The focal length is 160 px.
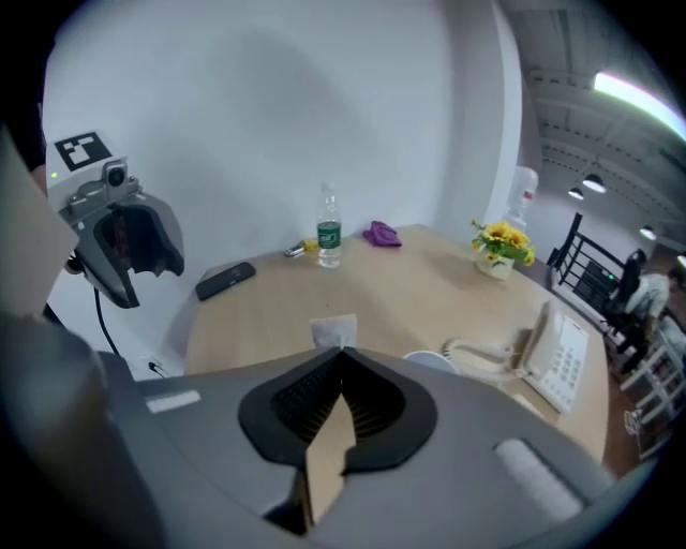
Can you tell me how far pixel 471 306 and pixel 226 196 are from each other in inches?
28.68

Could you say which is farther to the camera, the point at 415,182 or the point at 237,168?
the point at 415,182

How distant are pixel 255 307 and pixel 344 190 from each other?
19.28 inches

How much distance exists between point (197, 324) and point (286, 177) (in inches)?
18.53

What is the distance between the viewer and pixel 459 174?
29.83 inches

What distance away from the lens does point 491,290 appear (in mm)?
374

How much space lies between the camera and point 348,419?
16.6 cm

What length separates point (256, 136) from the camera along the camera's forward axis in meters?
0.347

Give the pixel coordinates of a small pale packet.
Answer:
[332,330]

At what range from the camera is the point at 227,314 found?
30.6 centimetres

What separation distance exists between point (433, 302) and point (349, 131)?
1.948 feet

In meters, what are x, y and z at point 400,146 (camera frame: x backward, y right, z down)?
(-0.562, 0.238, -0.522)

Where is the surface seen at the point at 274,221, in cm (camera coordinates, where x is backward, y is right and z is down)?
(-50.7, -23.1, -16.5)

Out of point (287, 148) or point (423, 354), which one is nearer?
point (423, 354)

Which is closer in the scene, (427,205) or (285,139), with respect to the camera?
(285,139)

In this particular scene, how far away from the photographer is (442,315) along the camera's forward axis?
313 mm

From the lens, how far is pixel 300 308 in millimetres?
335

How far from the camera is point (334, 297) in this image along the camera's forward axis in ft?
1.197
